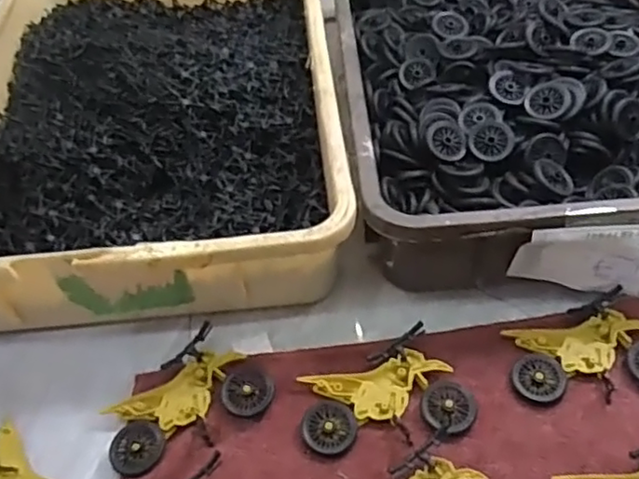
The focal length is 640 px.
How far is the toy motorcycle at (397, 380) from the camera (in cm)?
44.7
